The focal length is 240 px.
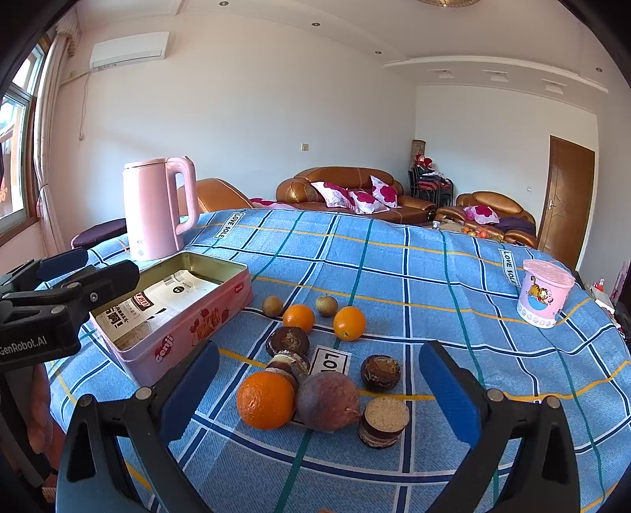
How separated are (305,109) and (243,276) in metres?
2.901

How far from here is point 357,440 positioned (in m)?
0.149

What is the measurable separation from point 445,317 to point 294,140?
2783mm

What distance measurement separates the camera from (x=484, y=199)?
9.521 feet

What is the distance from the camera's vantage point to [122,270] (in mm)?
102

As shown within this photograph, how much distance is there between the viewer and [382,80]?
291.4cm

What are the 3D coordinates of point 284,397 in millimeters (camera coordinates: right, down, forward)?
(-23, 88, 152)

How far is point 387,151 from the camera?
3.508 meters

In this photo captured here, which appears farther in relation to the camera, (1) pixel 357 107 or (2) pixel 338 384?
(1) pixel 357 107

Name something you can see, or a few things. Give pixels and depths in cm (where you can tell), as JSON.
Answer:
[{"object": "pink open tin", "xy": [221, 296], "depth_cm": 26.4}, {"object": "pink lidded cup", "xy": [544, 294]}, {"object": "brown-purple fruit", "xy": [328, 401], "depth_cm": 14.1}]

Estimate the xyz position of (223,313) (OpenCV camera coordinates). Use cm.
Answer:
(-11.3, 5.0, 27.1)

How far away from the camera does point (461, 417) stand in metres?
0.061

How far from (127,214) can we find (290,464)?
542mm

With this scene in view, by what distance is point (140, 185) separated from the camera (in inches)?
14.63

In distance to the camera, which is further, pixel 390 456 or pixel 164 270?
pixel 164 270

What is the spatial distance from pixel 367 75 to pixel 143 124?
312.2cm

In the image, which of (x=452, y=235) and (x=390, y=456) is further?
(x=452, y=235)

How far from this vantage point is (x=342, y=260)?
41.7 centimetres
